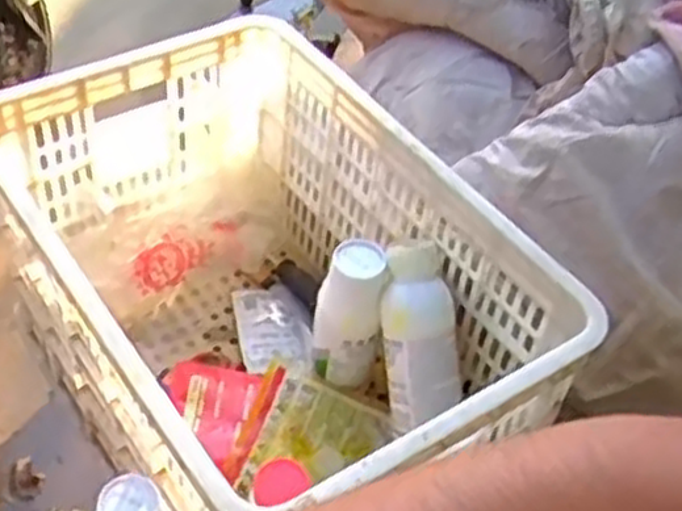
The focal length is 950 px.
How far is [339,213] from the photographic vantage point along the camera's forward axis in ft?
3.495

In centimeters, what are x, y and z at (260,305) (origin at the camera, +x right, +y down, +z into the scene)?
(-9.4, 5.8, 110.8)

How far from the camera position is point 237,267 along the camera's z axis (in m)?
1.108

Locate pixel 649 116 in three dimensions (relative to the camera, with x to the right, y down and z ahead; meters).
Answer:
(0.300, -0.136, 0.937)

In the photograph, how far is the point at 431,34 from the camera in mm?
1142

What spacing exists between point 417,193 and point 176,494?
368 millimetres

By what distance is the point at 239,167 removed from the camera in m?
1.131

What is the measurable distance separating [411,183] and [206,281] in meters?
0.330

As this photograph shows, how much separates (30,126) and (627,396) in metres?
0.650

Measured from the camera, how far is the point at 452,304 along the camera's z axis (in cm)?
90.1

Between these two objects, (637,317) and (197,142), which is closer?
(637,317)

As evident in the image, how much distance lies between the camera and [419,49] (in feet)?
3.722

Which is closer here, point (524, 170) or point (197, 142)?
point (524, 170)

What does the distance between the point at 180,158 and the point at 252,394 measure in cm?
29.0

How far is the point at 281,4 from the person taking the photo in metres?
2.455

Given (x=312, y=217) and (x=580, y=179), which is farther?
(x=312, y=217)

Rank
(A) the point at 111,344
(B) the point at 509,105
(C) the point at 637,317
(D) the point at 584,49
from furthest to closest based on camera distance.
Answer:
(B) the point at 509,105, (D) the point at 584,49, (C) the point at 637,317, (A) the point at 111,344

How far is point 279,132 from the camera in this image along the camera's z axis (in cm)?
110.4

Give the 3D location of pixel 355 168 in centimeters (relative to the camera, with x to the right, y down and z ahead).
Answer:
(1.5, -9.2, 100.6)

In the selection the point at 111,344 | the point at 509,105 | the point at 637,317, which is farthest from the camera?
the point at 509,105

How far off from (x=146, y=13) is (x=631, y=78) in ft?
5.433

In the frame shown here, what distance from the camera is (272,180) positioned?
1.145 metres

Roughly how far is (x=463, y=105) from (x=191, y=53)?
31.8 cm
